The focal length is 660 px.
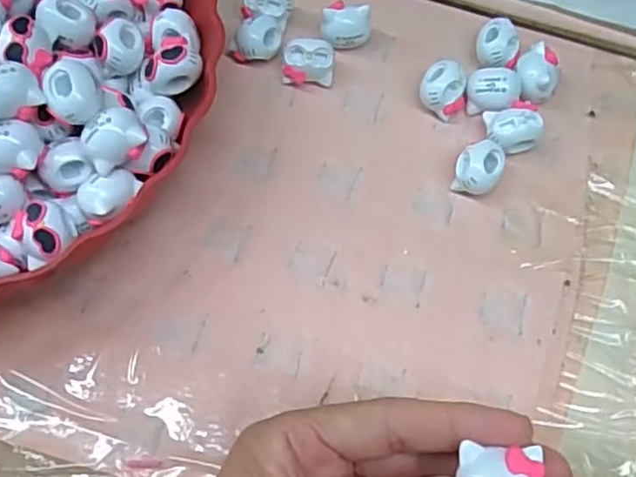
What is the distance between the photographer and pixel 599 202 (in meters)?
0.310

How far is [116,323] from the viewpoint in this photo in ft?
0.928

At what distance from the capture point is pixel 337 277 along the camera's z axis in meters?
0.292

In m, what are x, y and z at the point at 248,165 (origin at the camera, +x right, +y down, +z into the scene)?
(-0.034, -0.035, 0.316)

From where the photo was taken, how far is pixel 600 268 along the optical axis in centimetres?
29.4

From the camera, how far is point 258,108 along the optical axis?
331 mm

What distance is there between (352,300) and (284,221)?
0.049m

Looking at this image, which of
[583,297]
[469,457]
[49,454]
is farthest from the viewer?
[583,297]

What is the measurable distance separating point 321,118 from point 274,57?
0.042m

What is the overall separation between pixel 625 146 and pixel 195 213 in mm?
210

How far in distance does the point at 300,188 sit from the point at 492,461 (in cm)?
15.7

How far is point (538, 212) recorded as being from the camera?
12.12 inches

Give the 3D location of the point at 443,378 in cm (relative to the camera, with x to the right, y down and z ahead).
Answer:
(5.2, 5.8, 27.1)

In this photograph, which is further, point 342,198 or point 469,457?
point 342,198

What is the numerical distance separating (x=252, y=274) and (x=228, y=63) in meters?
0.118

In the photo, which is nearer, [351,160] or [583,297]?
[583,297]

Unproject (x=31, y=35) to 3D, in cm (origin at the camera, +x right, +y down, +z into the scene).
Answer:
(-12.1, -8.6, 27.7)

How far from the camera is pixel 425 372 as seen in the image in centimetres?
27.3

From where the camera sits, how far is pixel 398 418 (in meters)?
0.214

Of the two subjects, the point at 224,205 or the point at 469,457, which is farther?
the point at 224,205

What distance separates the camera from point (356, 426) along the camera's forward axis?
21.5cm

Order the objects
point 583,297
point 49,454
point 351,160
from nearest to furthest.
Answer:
point 49,454, point 583,297, point 351,160

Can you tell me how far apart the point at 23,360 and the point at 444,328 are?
17.8cm
